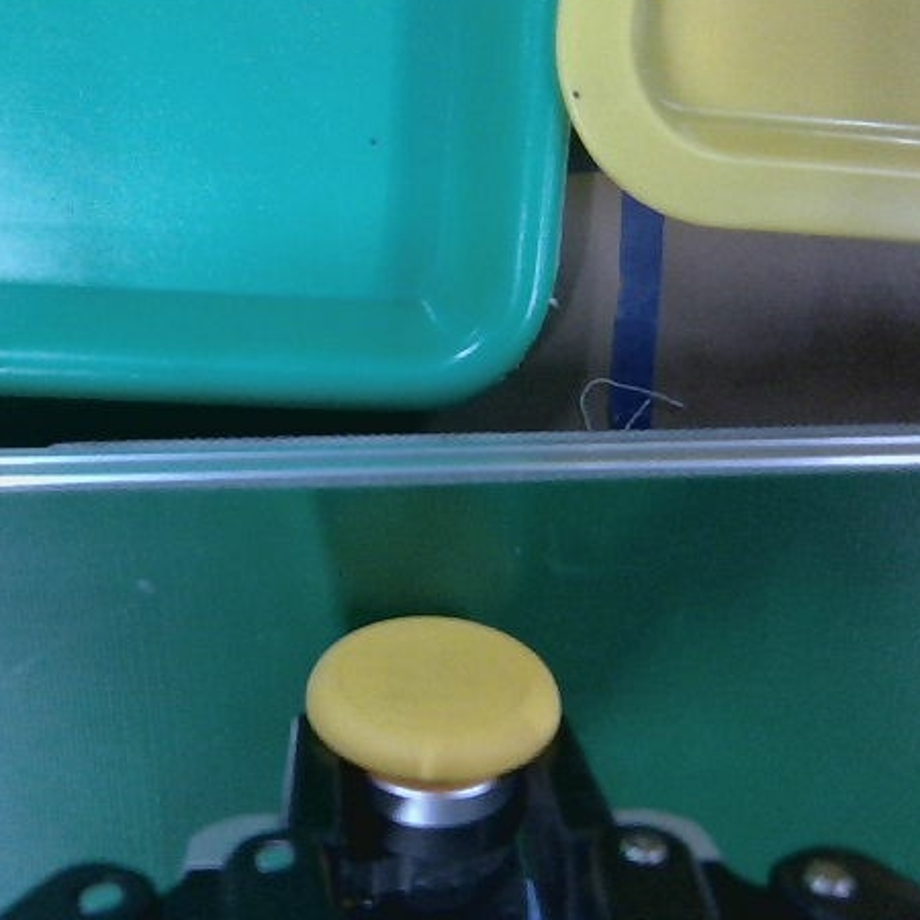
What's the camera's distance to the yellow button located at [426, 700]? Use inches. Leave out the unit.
5.6

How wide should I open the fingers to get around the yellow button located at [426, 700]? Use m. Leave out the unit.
0.038

